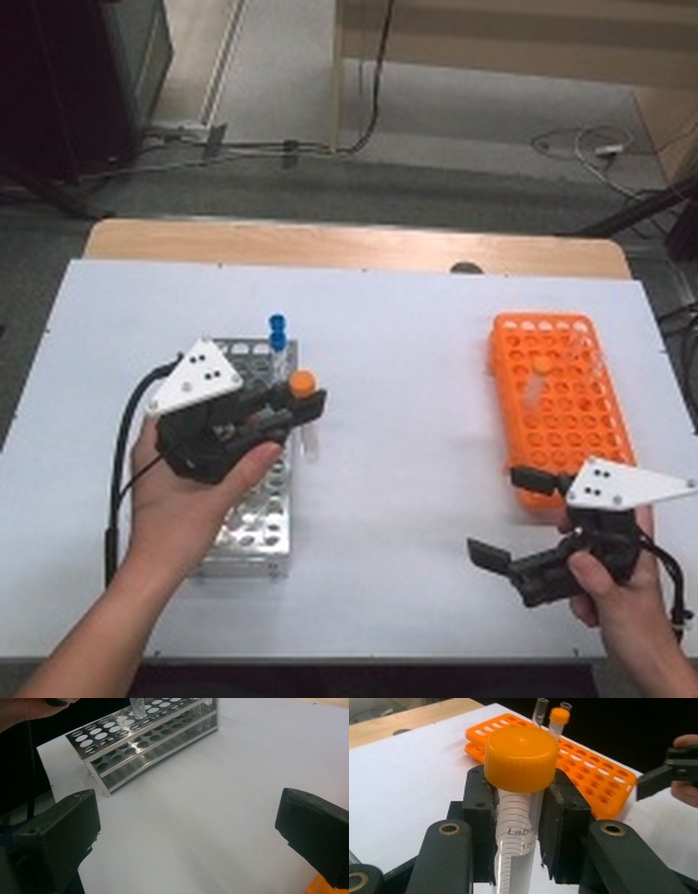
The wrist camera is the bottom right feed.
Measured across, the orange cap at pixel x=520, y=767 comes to 2.3 centimeters.
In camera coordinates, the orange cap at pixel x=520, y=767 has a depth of 8.5 centimeters.
